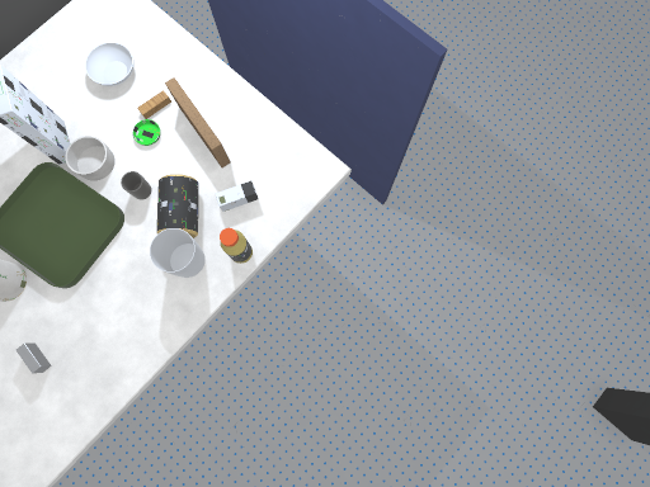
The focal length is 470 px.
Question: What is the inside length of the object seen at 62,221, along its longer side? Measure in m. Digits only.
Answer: 0.207

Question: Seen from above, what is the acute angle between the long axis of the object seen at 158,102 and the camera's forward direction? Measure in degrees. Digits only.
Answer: 51

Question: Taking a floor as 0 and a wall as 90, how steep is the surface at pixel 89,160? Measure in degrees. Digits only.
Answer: 0

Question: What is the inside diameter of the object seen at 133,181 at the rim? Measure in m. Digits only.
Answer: 0.037

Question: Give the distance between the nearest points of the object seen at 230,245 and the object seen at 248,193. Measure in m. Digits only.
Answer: 0.068

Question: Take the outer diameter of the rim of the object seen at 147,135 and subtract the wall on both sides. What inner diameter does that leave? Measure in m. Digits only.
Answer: 0.054

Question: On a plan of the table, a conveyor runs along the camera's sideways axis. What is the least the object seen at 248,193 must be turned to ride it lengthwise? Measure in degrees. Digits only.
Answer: 21

